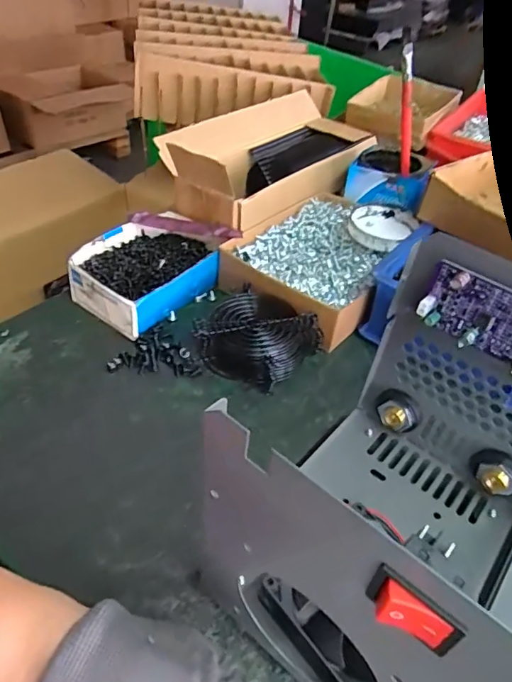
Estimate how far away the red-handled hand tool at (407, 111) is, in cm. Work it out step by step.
Edge pixels: (408, 28), (404, 176)
True span parallel to the image plane ≈ 16.5 cm
Span in the image = √((408 − 404)² + (176 − 28)²) = 148 px
Focal length ≈ 500 px
Depth = focal length × true span / span in the image = 500 × 16.5 / 148 = 55.7 cm
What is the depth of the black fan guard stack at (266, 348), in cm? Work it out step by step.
Edge pixels: (198, 322), (301, 363)
True span parallel to the image plane ≈ 11.0 cm
Span in the image = √((301 − 198)² + (363 − 322)²) = 111 px
Depth = focal length × true span / span in the image = 500 × 11.0 / 111 = 49.5 cm
